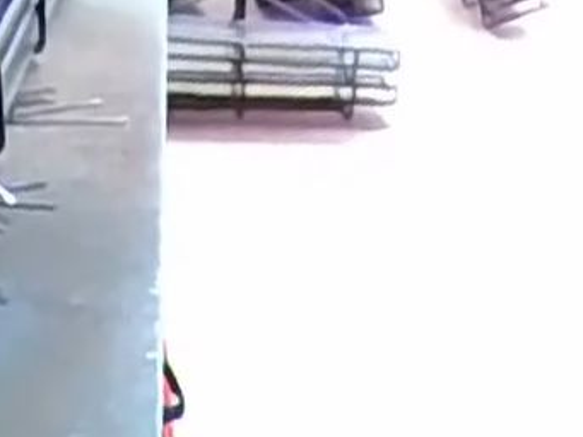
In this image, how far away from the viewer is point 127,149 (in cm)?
111.0

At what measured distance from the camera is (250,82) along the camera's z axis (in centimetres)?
275.4

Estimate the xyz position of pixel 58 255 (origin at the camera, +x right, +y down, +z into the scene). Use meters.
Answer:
(-0.160, 0.025, 0.910)

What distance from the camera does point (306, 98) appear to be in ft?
9.067

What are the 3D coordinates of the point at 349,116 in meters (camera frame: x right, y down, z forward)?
(0.123, -0.216, 2.755)

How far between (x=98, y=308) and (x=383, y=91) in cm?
202.1

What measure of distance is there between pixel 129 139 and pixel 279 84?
165.9 cm

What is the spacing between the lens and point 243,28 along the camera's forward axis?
9.424 feet

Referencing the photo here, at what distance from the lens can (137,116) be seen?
1169 millimetres

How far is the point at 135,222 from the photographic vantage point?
0.988 metres

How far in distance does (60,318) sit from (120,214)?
16.9cm

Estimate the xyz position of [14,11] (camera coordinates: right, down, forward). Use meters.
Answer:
(-0.249, -0.187, 1.176)

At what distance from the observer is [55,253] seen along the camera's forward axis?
0.912m

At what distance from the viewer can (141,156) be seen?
1.107 m

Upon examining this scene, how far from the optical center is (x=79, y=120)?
3.661ft

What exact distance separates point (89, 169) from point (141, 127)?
0.097 metres
